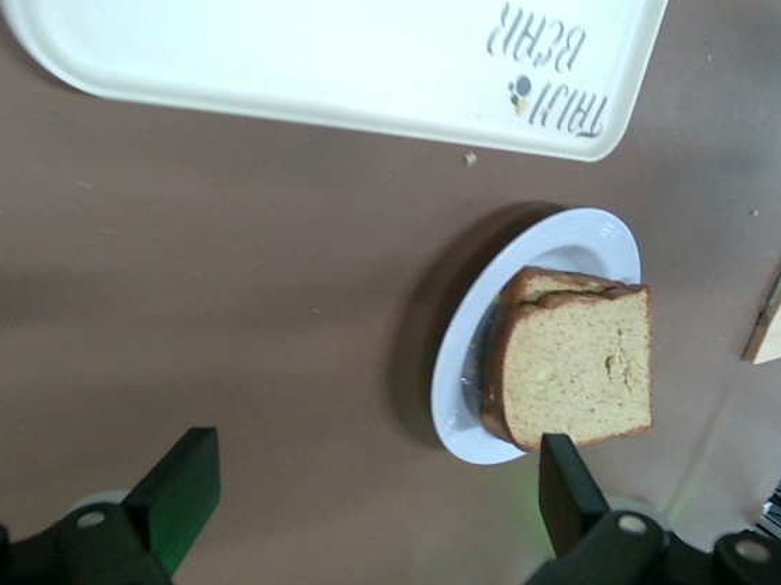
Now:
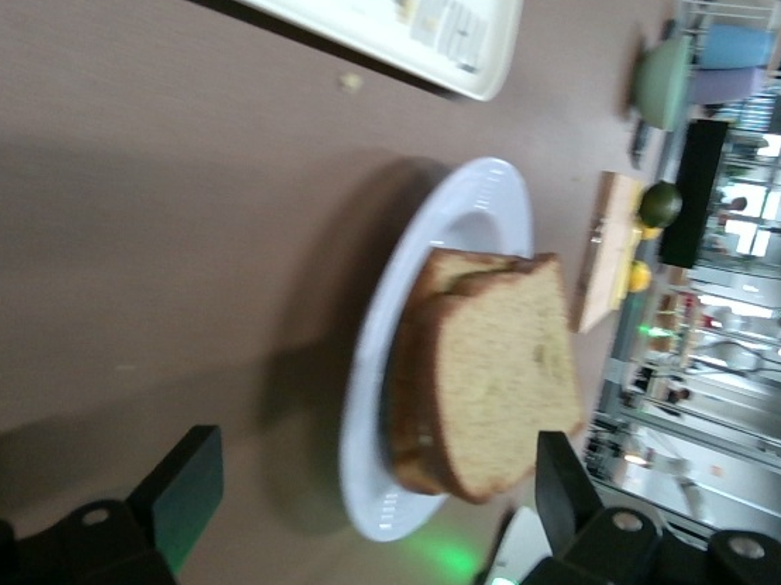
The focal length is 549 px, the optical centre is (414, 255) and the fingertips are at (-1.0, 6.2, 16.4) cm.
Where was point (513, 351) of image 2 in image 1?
[580, 355]
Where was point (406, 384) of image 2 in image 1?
[491, 358]
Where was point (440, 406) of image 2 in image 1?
[504, 378]
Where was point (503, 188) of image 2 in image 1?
[607, 229]
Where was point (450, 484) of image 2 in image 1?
[508, 433]
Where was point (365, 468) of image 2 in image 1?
[453, 407]
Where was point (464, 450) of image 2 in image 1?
[518, 411]
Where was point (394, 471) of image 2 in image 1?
[480, 417]
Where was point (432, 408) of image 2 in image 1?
[499, 377]
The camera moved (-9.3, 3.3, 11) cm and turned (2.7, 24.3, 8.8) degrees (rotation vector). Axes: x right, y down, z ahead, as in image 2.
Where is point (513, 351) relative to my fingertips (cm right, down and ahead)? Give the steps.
Same point in image 1: (580, 355)
Lens distortion: small
With the camera's turn undone = (580, 355) rotated by (-2.7, -24.3, -8.8) degrees = (358, 370)
Shift in x = 358 - 513 = -155 px
Pixels from centre = 358 - 414 = -56 px
Depth = (focal length * move right - pixels from centre * move ahead) / shift = (549 * (-9.3) - (-56) * 11) / (-155) = (-5105.7 - (-616)) / (-155) = -4489.7 / (-155) = 29.0 cm
Right of the camera = (x - centre x) * depth / focal length = (513 - 414) * 29.0 / 549 = 5.2 cm
Down from the camera = (y - centre y) * depth / focal length = (351 - 255) * 29.0 / 549 = 5.1 cm
From the fingertips = (right, down, depth) - fingertips = (5.2, 5.1, 29.0) - (-1.0, 6.2, 16.4) = (6.2, -1.1, 12.6) cm
Would the fingertips close on that exact spot? no
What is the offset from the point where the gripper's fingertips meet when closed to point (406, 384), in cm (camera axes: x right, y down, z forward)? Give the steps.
Same point in image 1: (491, 358)
Lens distortion: small
With the camera's turn undone = (491, 358) rotated by (-2.7, -24.3, -8.8) degrees = (272, 393)
Shift in x = 272 - 406 = -134 px
Pixels from centre = 272 - 414 = -142 px
Depth = (focal length * move right - pixels from centre * move ahead) / shift = (549 * (-9.3) - (-142) * 11) / (-134) = (-5105.7 - (-1562)) / (-134) = -3543.7 / (-134) = 26.4 cm
Right of the camera = (x - centre x) * depth / focal length = (406 - 414) * 26.4 / 549 = -0.4 cm
Down from the camera = (y - centre y) * depth / focal length = (384 - 255) * 26.4 / 549 = 6.2 cm
From the fingertips = (right, down, depth) - fingertips = (-0.4, 6.2, 26.4) - (-1.0, 6.2, 16.4) = (0.6, 0.0, 10.0) cm
Would the fingertips close on that exact spot? no
